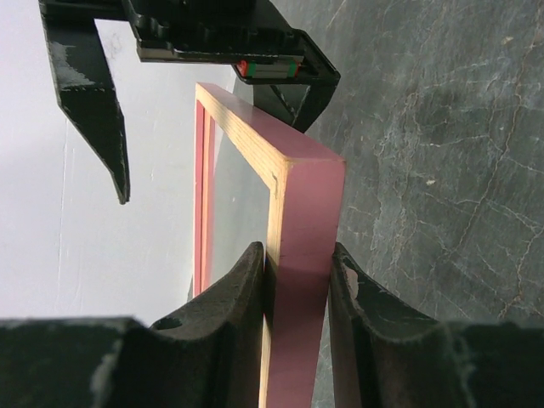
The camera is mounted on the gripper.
### For the surface at column 134, row 252 and the surface at column 175, row 117, how much farther from the camera is the first?
~9.8 cm

### What's the z-distance of the surface at column 282, row 157 from the camera?
~10.8 cm

### Which lies at the greater depth: the surface at column 150, row 121 or the surface at column 525, row 152?
the surface at column 150, row 121

### What's the camera's distance to the surface at column 250, row 96?
~50.6 cm

